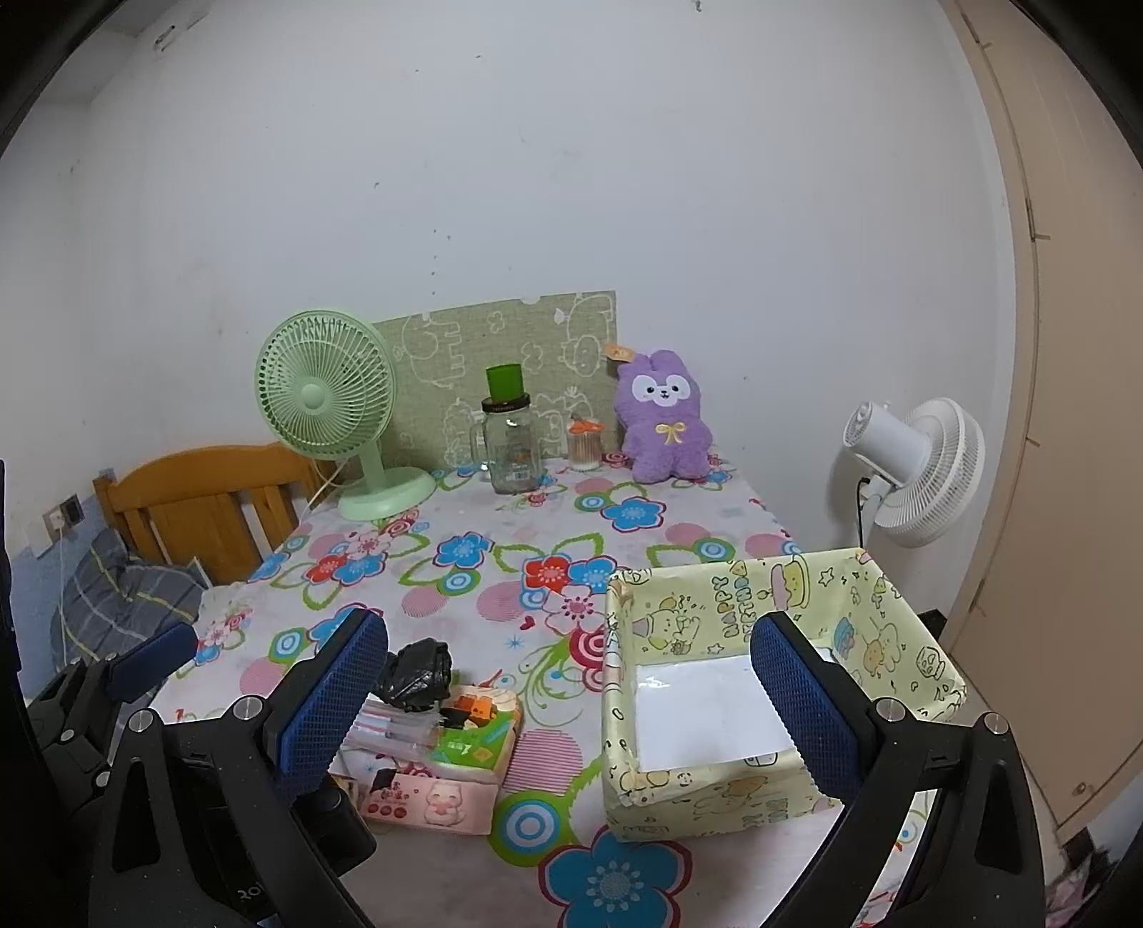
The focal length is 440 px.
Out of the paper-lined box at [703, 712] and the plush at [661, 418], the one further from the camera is the plush.
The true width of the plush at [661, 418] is 12.5cm.
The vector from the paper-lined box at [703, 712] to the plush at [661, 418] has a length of 44.7cm.
